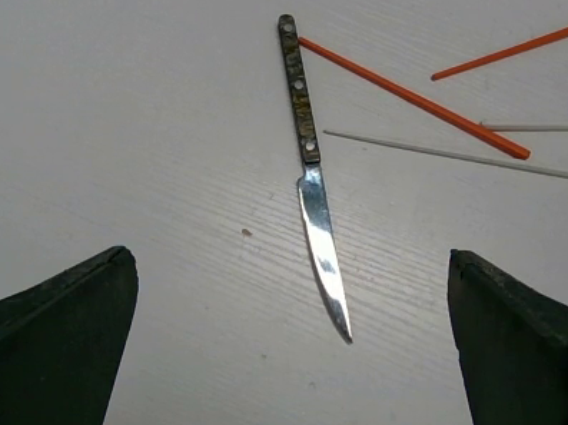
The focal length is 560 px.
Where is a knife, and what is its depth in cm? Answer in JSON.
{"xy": [312, 193], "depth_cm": 38.1}
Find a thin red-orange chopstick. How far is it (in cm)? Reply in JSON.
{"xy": [414, 99], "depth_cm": 40.8}
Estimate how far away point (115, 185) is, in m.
0.368
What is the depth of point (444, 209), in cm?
39.1
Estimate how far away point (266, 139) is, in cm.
38.9
